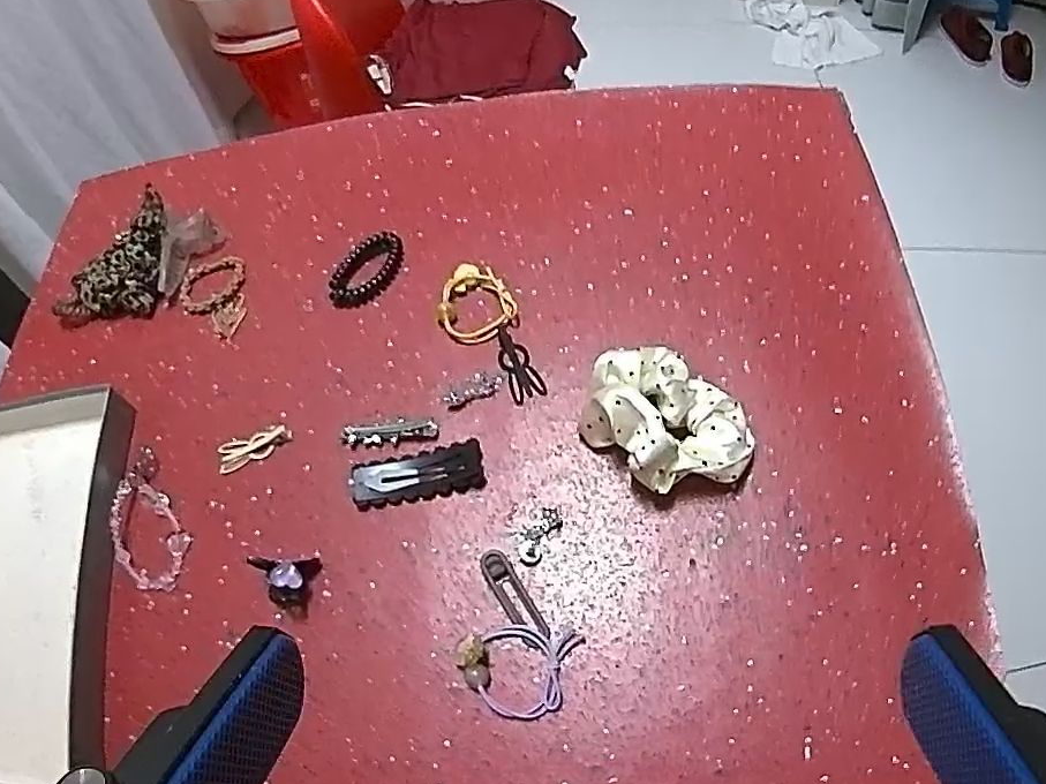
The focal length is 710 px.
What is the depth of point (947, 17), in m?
1.458
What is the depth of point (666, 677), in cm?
35.8
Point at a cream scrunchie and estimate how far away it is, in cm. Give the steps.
Pixel: (671, 419)
Endpoints: (592, 367), (737, 483)
Apparent span = sqrt((737 - 592)^2 + (483 - 367)^2) = 186 px
True span: about 10.4 cm
Depth = focal length * true span / apparent span = 710 * 10.4 / 186 = 39.7 cm
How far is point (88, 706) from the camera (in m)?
0.334
